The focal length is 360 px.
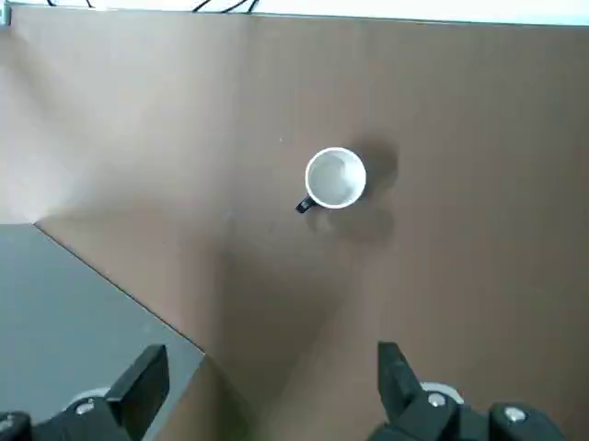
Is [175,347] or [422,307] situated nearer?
[175,347]

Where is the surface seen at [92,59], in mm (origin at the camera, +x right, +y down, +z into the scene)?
(-364, -292, 633)

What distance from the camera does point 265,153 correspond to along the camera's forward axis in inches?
25.05

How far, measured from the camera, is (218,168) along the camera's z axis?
63.8 cm

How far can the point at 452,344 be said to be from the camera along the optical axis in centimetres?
64.3

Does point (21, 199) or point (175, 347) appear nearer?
point (175, 347)

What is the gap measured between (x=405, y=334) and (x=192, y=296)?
0.392 meters

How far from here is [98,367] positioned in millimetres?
476

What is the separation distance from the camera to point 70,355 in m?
0.460

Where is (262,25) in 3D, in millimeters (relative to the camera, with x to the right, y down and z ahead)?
(-58, -350, 628)

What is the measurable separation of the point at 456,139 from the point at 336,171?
0.734ft

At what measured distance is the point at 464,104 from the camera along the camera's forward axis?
0.630 m

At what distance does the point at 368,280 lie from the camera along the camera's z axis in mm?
642

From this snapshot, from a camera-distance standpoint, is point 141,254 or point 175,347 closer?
point 175,347

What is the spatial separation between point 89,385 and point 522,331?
0.697 m

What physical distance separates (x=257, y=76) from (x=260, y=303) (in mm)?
407

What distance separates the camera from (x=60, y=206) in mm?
642
